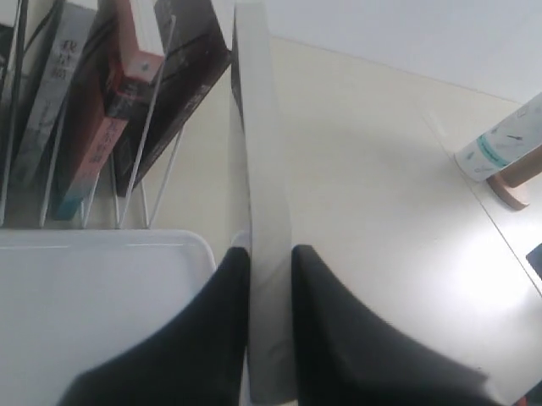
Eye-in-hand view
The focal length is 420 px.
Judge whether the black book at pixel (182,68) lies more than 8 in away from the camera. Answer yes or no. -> yes
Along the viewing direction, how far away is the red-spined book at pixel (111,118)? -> 11.4 in
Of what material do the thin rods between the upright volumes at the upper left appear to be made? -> Metal wire, possibly coated
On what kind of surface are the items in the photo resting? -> A pale, smooth tabletop
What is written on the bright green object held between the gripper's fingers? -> The object held between the gripper's fingers is pale grey or whitish, not bright green, and no writing is legible on it.
